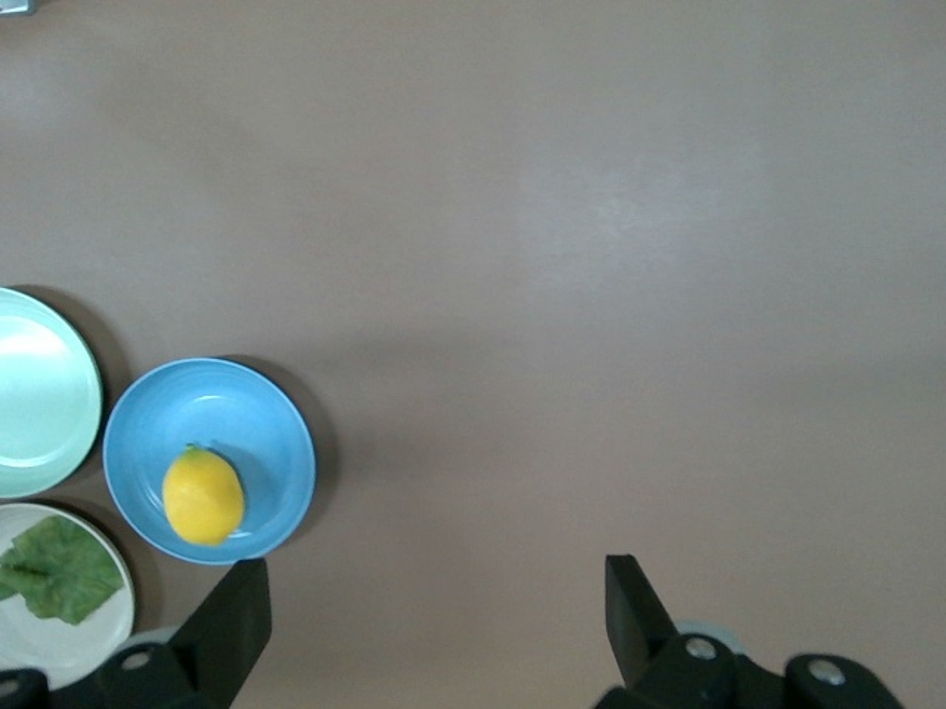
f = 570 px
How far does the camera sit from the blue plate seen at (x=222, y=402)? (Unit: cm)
53.6 cm
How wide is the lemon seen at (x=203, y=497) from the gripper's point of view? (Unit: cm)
8.1 cm
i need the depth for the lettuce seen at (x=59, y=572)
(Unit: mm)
554 mm
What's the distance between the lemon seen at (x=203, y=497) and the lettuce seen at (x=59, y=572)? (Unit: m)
0.204 m
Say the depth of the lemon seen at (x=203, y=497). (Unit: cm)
49.2 cm
